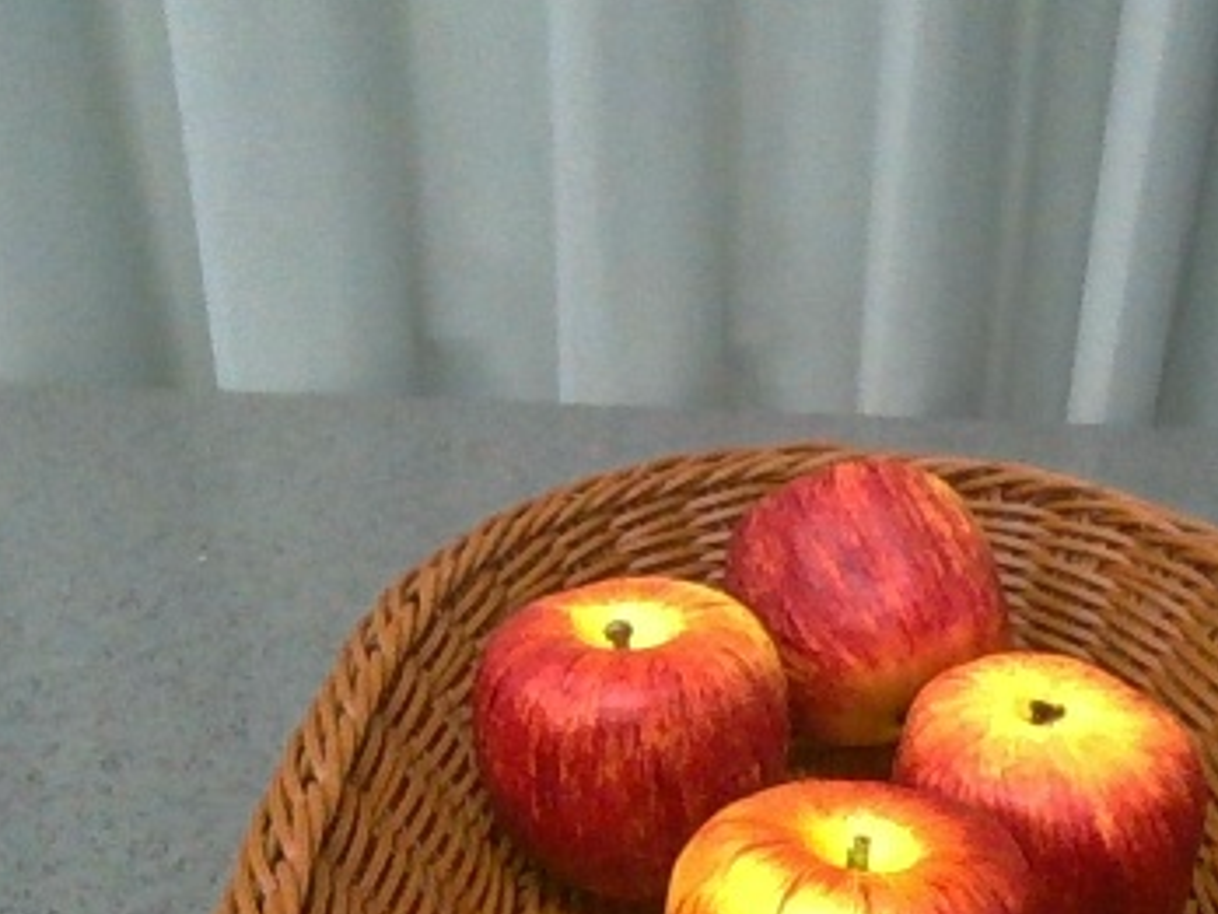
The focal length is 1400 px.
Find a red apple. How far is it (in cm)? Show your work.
Position in the image: (628, 698)
Edges: (509, 829), (740, 605)
Span in pixels = √((740 − 509)² + (829 − 605)²) = 322 px
Actual span ≈ 7.1 cm
Distance = focal length × actual span / span in pixels = 1400 × 7.1 / 322 = 30.9 cm
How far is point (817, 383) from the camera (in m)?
0.68
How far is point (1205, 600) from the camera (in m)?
0.37
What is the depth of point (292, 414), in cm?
63.9
